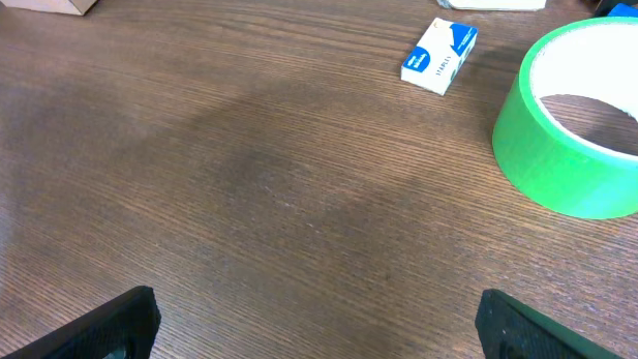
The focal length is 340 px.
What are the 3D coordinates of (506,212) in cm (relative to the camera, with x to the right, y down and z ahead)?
(10.2, 1.8, 18.2)

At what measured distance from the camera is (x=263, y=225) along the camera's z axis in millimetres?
204

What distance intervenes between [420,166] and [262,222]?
102 millimetres

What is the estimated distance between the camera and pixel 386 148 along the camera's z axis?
0.214 metres

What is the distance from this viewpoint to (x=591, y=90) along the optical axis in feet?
0.653

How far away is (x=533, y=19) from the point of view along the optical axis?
24.2cm

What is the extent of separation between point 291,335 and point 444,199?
0.367ft

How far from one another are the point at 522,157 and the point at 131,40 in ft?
1.119

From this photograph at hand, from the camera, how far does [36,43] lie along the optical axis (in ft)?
1.134

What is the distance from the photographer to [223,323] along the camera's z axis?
181 mm

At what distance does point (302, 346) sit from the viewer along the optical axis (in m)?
0.169

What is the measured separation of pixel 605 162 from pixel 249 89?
0.220 metres

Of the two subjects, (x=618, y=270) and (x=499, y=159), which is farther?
(x=499, y=159)

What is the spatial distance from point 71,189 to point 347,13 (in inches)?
10.06

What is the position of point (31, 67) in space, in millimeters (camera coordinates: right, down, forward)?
(-283, -110, 327)

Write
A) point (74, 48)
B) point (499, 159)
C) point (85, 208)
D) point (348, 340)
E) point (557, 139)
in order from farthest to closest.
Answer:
point (74, 48) > point (85, 208) > point (499, 159) > point (348, 340) > point (557, 139)

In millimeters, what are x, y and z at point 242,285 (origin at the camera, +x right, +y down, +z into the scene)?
(-43, 60, 189)

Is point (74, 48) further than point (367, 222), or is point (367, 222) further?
point (74, 48)

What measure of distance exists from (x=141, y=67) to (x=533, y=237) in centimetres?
32.4

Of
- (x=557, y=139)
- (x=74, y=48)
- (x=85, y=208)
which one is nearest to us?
(x=557, y=139)

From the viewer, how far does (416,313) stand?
16.6cm

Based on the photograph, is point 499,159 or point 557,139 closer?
point 557,139

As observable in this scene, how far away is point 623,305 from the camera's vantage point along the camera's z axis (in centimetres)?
15.3
